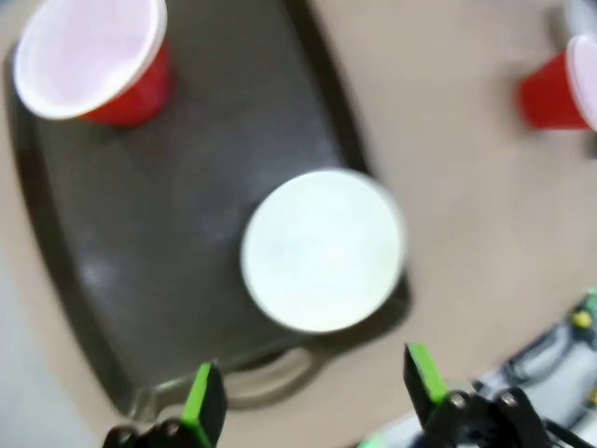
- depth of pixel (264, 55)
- 26.2 centimetres.
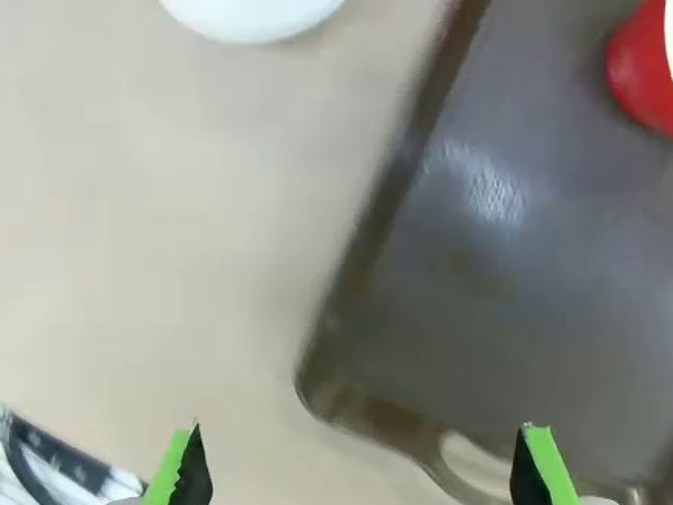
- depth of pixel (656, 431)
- 32.3 centimetres.
